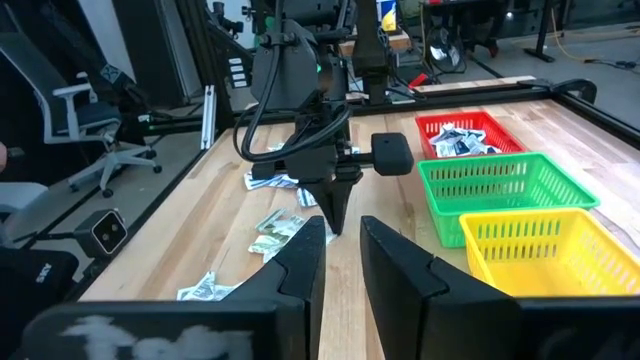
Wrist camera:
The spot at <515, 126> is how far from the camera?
23.3 in
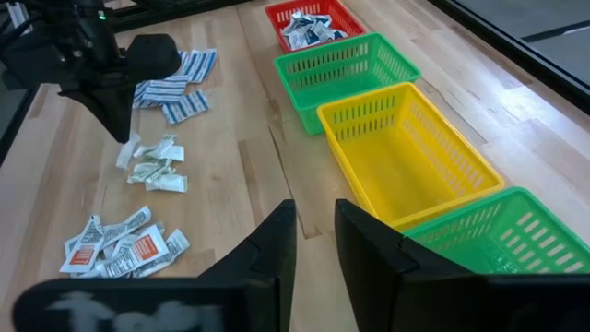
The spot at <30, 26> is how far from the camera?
10.7 in
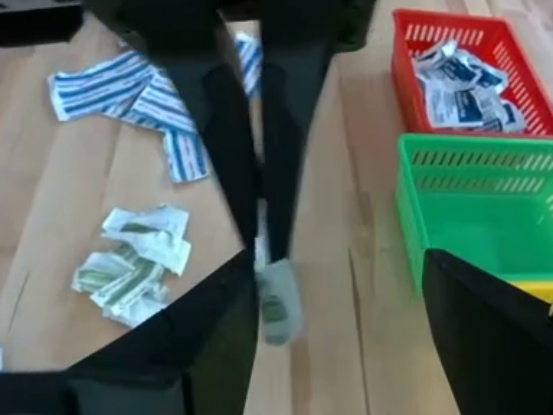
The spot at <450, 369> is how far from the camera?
3.6 in
